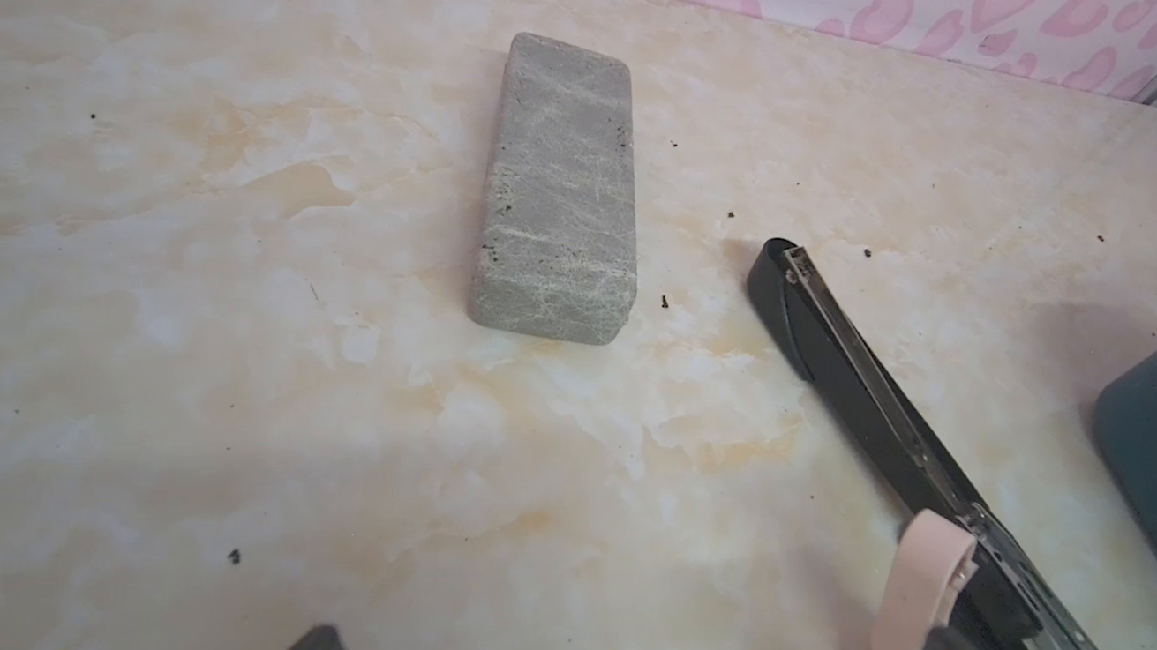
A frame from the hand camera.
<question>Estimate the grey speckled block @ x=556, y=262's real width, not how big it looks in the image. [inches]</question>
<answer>About 2.5 in.</answer>
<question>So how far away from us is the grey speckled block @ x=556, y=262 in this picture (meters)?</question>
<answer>About 0.236 m.</answer>
